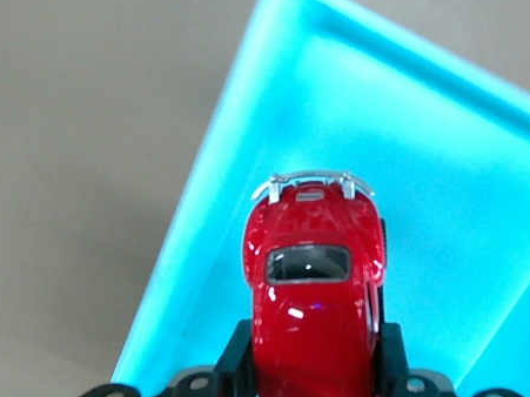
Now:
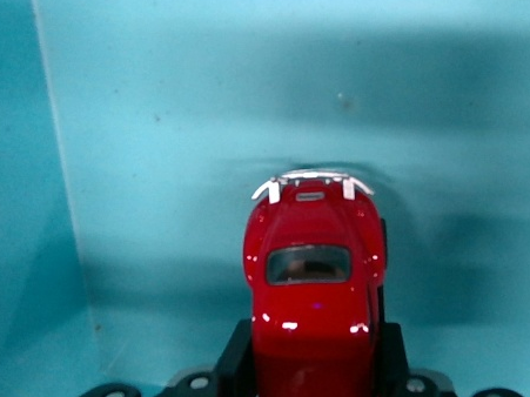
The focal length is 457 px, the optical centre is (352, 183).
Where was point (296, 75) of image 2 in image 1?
hidden
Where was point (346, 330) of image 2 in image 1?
moved
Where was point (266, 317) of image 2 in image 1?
moved
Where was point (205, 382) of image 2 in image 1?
on the gripper
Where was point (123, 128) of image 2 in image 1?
hidden
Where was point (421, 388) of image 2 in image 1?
on the gripper
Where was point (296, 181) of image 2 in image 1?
moved
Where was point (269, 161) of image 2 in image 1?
hidden
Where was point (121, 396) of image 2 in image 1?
on the gripper
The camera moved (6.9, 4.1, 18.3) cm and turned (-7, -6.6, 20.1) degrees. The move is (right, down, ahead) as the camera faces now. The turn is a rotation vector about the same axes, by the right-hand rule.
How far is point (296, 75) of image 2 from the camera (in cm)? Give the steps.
Match in image 1: hidden, so can't triangulate
Estimated depth ≈ 15.8 cm
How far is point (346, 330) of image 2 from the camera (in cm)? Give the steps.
Match in image 1: it moved, so can't triangulate
Estimated depth ≈ 12.5 cm
